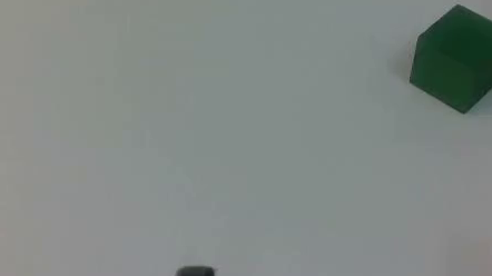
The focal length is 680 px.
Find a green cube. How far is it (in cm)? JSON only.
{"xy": [462, 58], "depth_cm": 48.0}
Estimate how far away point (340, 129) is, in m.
0.509
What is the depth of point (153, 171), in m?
0.493
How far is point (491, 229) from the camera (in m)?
0.450
